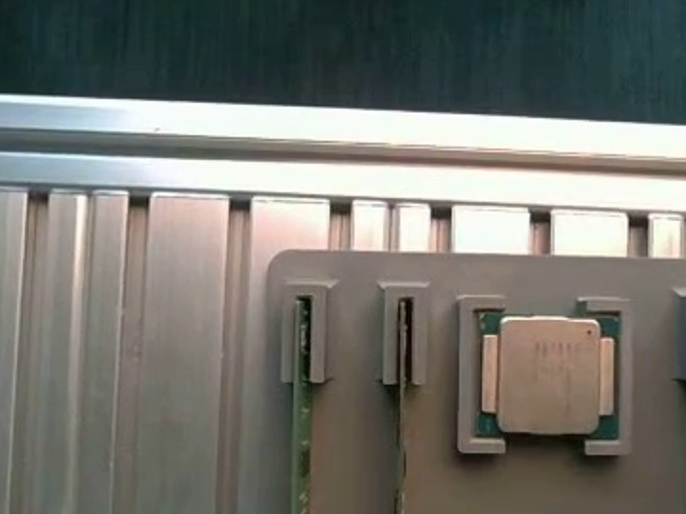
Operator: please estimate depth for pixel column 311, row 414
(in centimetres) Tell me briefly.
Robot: The distance from the camera to pixel column 311, row 414 is 28.6 cm.
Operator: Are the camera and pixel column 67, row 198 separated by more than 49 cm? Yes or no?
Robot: no
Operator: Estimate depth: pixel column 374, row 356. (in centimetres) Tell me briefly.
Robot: In camera coordinates, pixel column 374, row 356 has a depth of 28.7 cm.
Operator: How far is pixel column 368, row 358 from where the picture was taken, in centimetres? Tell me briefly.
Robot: Seen from the camera, pixel column 368, row 358 lies at a depth of 28.7 cm.
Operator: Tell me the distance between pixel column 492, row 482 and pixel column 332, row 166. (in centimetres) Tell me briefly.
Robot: The distance separating pixel column 492, row 482 and pixel column 332, row 166 is roughly 13.9 cm.
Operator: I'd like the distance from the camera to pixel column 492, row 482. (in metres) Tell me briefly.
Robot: The range from the camera to pixel column 492, row 482 is 0.280 m.
